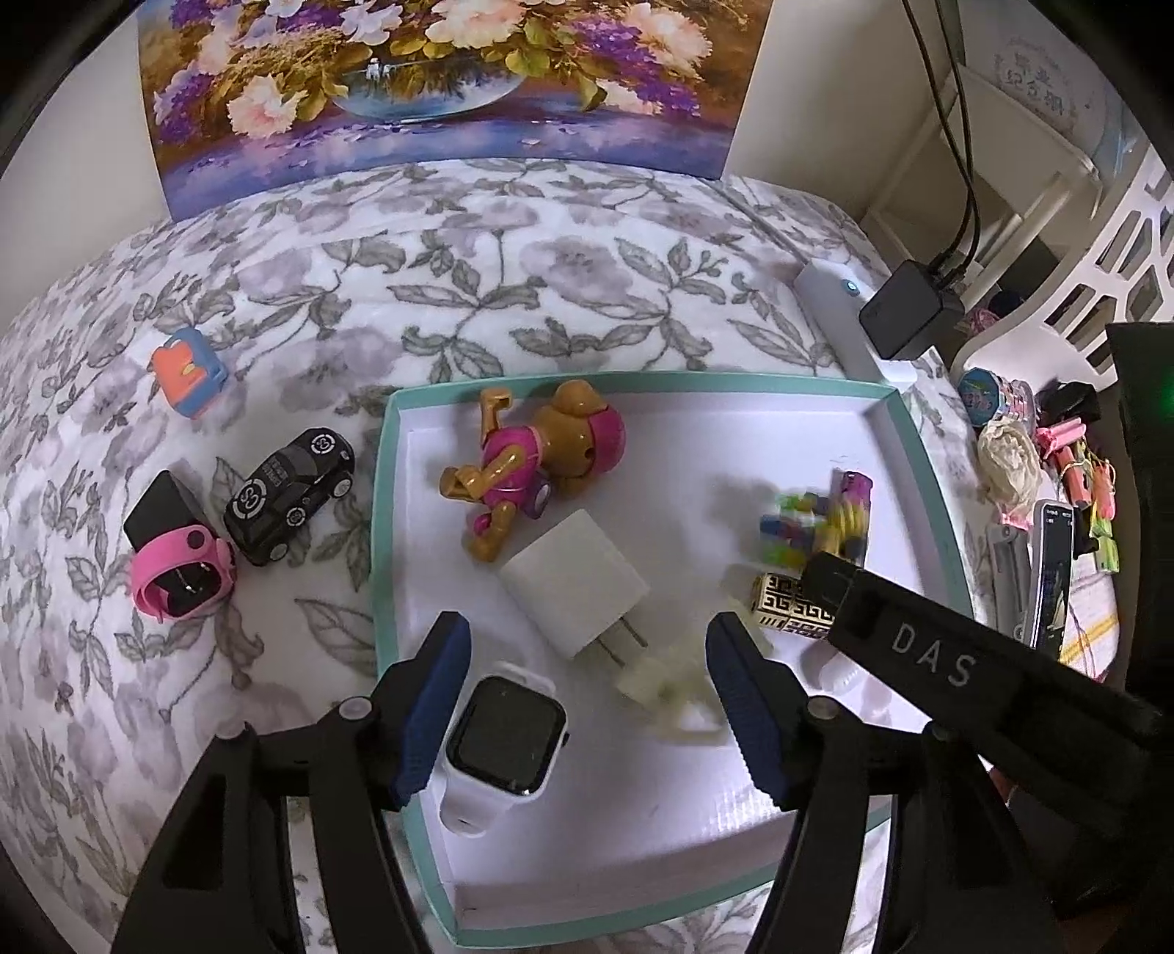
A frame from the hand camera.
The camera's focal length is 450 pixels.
- Would a gripper nudging the black toy car straight to the image's vertical midline push it left or right?
= right
- To switch this shot from landscape to portrait, suppose you rotate it a quarter turn to the right, clockwise. Would the black toy car then sit above or below the toy dog?
= above
- Would a gripper nudging the teal-rimmed white tray near 382,514 straight to the image's closest side edge push it left or right?
= left
- If the toy dog stays put and the gold-patterned lighter is nudged sideways toward it, is the gold-patterned lighter nudged left or right?
= left
- If a flashlight at the white charger were aimed straight at the gold-patterned lighter, which way across the photo would its beam point, right or left?
= right
- Would a line sliding down from the top of the photo reach the white smartwatch before the toy dog?
= no
